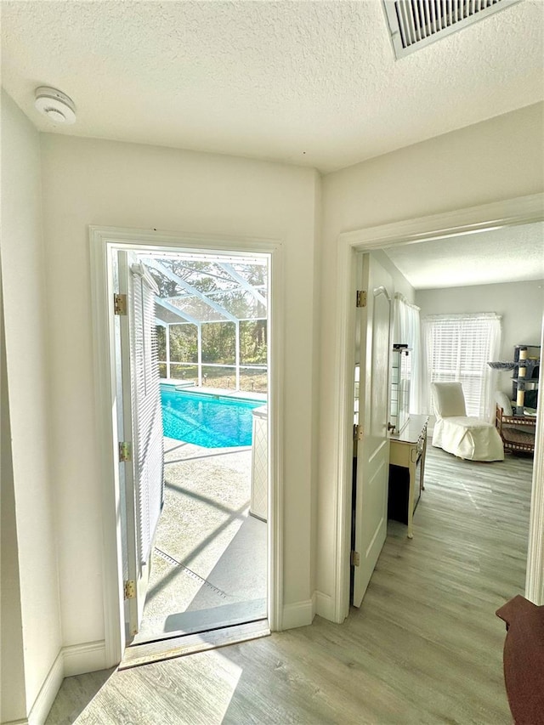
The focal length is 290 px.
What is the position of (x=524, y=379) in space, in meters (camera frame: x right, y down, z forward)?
(3.76, 0.25, 4.39)

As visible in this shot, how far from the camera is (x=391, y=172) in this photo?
143 cm

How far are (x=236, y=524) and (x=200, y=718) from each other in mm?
1495

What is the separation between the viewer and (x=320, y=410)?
66.6 inches

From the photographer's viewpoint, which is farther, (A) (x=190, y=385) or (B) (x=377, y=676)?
(A) (x=190, y=385)

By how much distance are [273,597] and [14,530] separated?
4.23ft

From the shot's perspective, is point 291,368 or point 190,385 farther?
point 190,385

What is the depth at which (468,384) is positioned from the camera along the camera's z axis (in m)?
5.00

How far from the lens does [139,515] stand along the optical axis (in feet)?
5.74

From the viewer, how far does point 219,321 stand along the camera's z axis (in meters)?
8.20

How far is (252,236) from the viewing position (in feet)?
4.90

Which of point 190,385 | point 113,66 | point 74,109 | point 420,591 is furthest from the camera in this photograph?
point 190,385

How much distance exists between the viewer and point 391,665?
147 centimetres

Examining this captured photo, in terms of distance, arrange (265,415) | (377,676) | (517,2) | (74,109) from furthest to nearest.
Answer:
(265,415) → (377,676) → (74,109) → (517,2)

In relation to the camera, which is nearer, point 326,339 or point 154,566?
point 326,339

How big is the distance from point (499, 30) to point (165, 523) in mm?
3504

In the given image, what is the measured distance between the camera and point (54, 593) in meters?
1.36

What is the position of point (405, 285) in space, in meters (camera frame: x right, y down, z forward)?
(2.04, -1.18, 4.49)

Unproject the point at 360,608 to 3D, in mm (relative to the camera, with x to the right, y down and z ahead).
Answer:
(545, 1508, 1810)

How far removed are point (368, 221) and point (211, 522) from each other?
2770 mm

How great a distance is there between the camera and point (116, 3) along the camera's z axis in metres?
0.78

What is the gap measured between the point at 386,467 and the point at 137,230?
2.29 metres

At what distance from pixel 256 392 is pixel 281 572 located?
6540 millimetres
